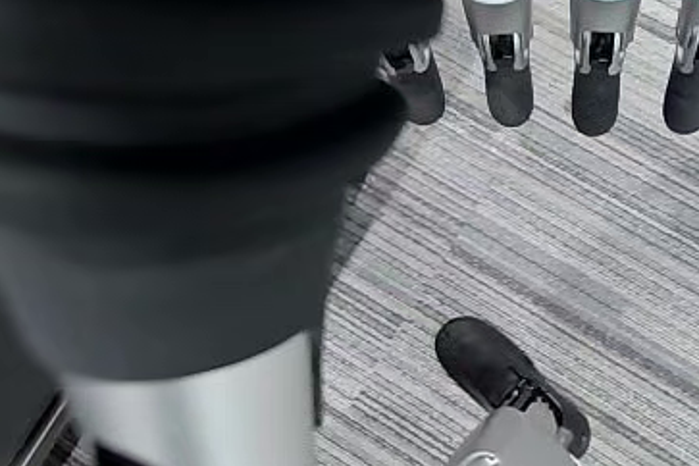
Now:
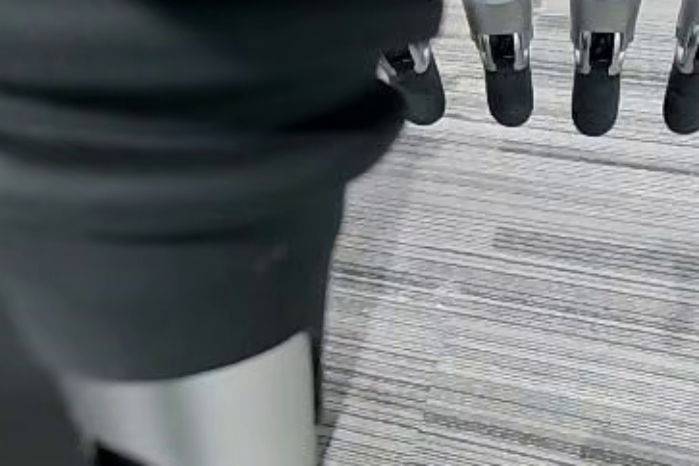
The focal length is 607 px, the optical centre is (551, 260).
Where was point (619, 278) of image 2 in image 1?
[675, 182]
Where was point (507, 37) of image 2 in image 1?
on the gripper
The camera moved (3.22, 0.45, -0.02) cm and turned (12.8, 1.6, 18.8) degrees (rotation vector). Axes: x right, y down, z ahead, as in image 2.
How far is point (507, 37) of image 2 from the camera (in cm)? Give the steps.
Same point in image 1: it moves with the camera, so can't triangulate
Depth ≈ 15.9 cm
